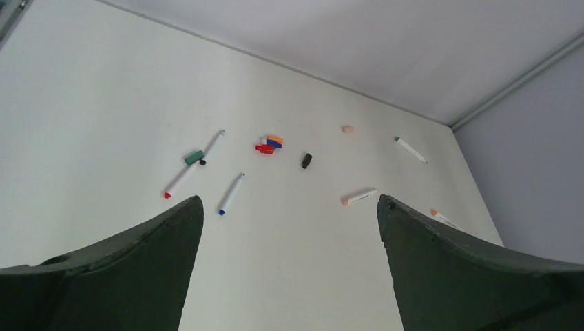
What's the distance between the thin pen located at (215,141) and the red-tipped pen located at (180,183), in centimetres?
The distance is about 10.1 centimeters.
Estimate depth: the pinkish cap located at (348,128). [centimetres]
About 71.1 centimeters.
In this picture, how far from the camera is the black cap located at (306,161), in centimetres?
Depth: 58.7 centimeters.
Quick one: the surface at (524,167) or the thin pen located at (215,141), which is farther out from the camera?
The surface at (524,167) is the more distant one.
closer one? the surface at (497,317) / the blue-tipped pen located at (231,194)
The surface at (497,317) is nearer the lens.
